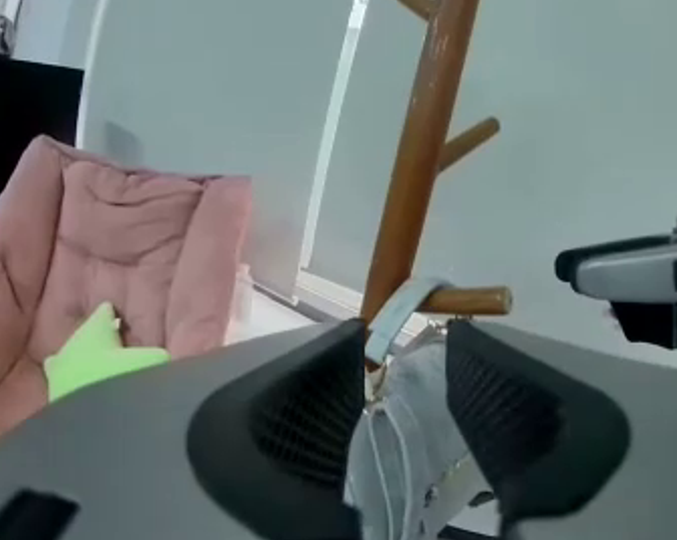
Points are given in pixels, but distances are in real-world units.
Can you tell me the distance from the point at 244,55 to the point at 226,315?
2.454ft

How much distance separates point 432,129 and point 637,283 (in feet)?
0.521

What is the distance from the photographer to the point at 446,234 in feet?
2.183

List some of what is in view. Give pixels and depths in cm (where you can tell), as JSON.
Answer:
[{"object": "backpack", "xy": [399, 468]}, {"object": "rack", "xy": [446, 45], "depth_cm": 14.8}]

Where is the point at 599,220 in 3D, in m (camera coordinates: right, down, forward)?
(0.538, -0.068, 0.490)

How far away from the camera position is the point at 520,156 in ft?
1.723

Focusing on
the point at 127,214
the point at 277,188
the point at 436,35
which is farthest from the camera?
the point at 277,188

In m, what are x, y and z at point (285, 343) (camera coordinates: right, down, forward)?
(-0.017, 0.024, 0.102)

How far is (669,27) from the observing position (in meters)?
0.254

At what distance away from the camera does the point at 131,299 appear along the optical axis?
0.711 meters

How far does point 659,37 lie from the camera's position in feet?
0.909

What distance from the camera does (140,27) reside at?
3.383ft

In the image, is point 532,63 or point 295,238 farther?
point 295,238

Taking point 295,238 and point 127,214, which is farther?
point 295,238

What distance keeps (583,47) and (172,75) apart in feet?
4.430

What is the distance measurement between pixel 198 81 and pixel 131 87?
1.796 feet

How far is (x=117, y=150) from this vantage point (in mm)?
1305

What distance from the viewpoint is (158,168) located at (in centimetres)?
114.4
